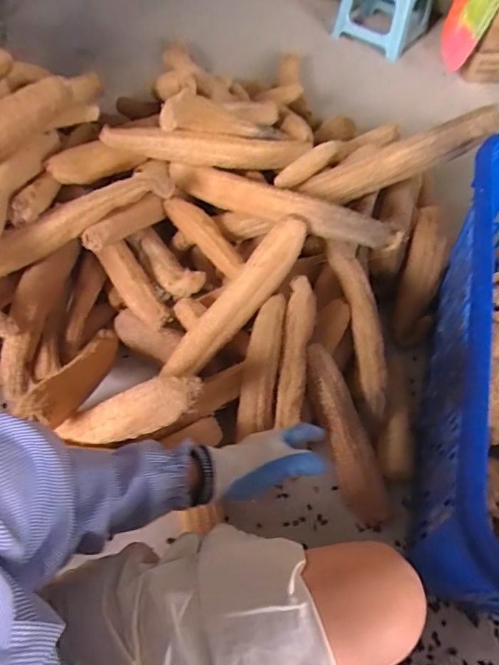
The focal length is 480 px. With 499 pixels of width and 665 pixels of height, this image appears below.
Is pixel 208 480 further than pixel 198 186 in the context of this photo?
No

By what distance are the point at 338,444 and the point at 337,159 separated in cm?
60.0

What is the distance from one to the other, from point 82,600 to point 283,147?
91.3cm

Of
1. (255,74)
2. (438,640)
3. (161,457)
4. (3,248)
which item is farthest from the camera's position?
(255,74)

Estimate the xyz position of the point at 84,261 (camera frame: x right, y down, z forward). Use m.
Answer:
(-0.363, -0.157, 1.047)

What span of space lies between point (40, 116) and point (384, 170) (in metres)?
0.645

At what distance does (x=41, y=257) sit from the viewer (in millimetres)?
903

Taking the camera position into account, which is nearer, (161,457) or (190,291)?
(161,457)

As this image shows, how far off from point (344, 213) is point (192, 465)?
0.531 m

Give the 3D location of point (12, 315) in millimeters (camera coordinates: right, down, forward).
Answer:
(-446, -33, 897)

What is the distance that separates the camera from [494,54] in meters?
1.659

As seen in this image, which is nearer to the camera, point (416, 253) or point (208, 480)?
point (208, 480)

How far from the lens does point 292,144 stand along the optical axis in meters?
1.053

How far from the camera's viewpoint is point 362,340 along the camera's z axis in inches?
35.99

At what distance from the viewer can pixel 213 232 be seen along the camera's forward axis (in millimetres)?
981

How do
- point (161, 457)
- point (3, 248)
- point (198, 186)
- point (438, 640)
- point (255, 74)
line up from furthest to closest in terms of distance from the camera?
1. point (255, 74)
2. point (198, 186)
3. point (3, 248)
4. point (438, 640)
5. point (161, 457)

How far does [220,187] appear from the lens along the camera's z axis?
3.249 feet

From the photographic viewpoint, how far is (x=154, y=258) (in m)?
1.038

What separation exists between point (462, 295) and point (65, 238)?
74.8 centimetres

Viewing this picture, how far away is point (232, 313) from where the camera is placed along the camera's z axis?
863mm

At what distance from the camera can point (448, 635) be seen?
2.577ft

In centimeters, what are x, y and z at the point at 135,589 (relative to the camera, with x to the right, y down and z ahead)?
(-9.6, 21.7, 40.3)

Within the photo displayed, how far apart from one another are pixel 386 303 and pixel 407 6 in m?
1.272
